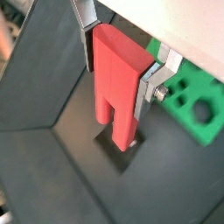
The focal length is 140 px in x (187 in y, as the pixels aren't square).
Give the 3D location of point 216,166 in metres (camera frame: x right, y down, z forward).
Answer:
(0.273, 0.105, 0.345)

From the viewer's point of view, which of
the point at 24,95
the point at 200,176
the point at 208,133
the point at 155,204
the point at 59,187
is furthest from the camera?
the point at 24,95

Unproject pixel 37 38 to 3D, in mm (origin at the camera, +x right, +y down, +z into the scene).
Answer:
(-233, -177, 437)

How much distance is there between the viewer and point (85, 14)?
0.129 m

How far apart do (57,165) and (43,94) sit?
0.201 m

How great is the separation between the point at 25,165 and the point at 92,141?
0.237 metres

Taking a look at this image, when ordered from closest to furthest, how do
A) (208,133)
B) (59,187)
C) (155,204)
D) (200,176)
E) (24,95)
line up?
(208,133) < (200,176) < (155,204) < (59,187) < (24,95)

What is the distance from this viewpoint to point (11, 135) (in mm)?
510

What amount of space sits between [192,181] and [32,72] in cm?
55.4

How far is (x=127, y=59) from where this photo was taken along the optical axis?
115mm

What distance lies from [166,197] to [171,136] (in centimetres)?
12.9

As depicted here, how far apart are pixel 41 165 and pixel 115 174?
26.1 centimetres

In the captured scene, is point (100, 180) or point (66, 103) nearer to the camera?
point (100, 180)

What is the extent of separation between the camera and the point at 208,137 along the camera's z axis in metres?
0.313

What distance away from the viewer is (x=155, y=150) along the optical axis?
15.79 inches

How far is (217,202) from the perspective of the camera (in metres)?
0.341

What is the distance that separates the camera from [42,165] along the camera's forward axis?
476mm

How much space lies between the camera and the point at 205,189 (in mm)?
351

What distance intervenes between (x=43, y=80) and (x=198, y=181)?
53.3 centimetres

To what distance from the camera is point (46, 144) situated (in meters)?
0.513

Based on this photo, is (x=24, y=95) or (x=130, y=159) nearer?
(x=130, y=159)

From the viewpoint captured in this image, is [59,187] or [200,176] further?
[59,187]

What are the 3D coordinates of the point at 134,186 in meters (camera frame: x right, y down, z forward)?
(0.076, 0.173, 0.418)
